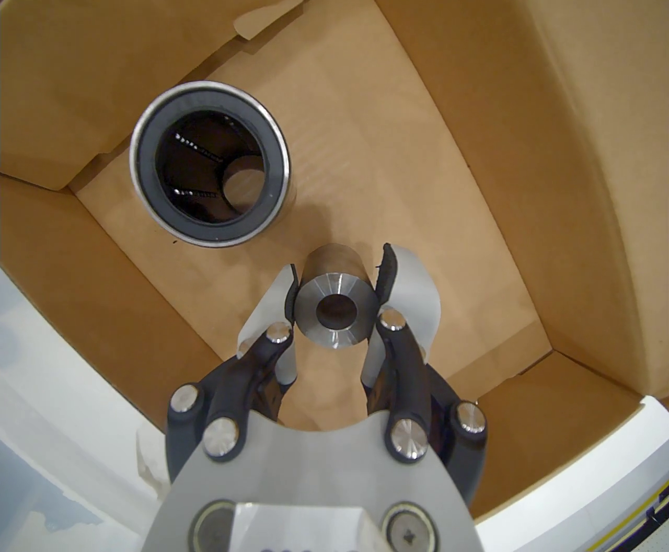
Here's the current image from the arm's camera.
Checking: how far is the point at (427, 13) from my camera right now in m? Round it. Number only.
0.10
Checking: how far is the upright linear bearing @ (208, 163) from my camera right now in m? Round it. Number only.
0.11
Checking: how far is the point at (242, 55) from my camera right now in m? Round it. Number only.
0.13
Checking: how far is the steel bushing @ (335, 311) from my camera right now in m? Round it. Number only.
0.11
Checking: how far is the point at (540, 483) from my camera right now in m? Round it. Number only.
0.13
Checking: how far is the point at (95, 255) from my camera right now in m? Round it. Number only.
0.13
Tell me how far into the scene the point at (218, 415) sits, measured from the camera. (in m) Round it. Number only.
0.06
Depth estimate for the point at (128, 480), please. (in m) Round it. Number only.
0.20
